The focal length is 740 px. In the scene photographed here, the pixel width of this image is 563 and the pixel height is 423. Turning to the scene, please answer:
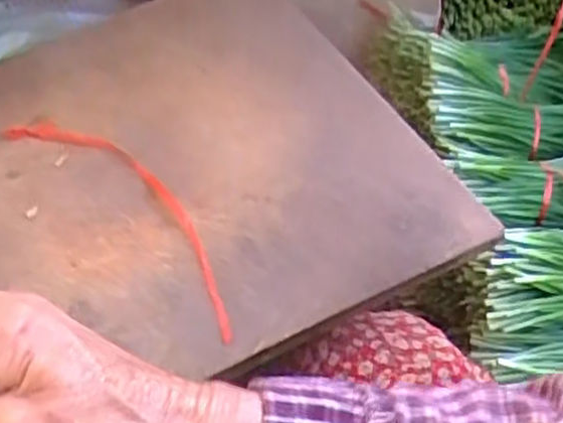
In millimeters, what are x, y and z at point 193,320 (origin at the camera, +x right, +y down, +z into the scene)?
(-60, 74, 506)

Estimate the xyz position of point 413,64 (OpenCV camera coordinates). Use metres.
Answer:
(0.182, -0.201, 1.018)

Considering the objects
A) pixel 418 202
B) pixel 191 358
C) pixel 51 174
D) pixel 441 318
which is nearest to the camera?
pixel 191 358

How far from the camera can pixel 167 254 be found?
56.1 cm

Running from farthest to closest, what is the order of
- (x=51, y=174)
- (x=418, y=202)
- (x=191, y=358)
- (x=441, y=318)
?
(x=441, y=318) > (x=51, y=174) > (x=418, y=202) > (x=191, y=358)

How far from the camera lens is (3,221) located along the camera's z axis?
0.603 metres

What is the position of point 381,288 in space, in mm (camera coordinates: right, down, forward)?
(68, 52, 502)

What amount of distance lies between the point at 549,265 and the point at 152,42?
0.464 meters

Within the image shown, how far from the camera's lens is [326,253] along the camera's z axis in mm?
530

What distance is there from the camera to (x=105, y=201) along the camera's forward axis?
60.1 centimetres

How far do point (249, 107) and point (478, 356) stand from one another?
31.8cm

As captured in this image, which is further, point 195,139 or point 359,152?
point 195,139

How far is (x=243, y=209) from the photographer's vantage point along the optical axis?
1.897 feet

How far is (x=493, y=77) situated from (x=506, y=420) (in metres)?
0.741

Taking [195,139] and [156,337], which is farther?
[195,139]

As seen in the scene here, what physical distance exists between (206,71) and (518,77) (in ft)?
1.535

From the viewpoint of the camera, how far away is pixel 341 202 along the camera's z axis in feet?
1.854

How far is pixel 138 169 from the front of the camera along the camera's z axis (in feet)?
2.067

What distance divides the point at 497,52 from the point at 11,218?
0.716 meters

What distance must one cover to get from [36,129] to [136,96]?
0.096 metres

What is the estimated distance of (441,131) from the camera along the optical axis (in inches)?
34.52

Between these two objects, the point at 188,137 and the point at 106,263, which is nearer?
the point at 106,263

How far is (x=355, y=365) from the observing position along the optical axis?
1.755ft
